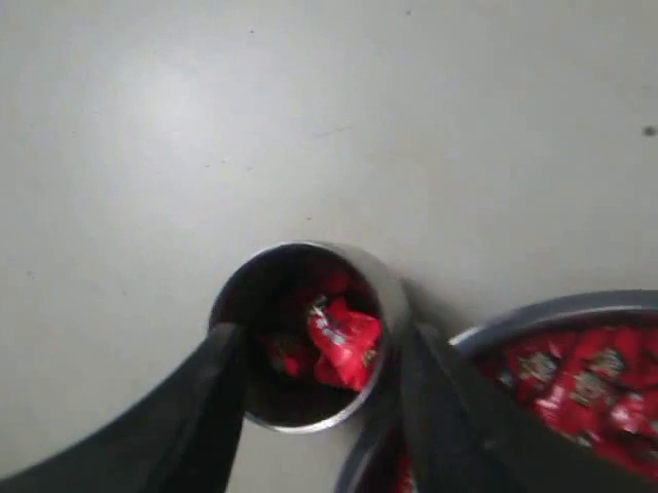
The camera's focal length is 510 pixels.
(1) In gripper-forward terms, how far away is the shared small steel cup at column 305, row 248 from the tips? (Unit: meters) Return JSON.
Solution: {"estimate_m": 0.065}
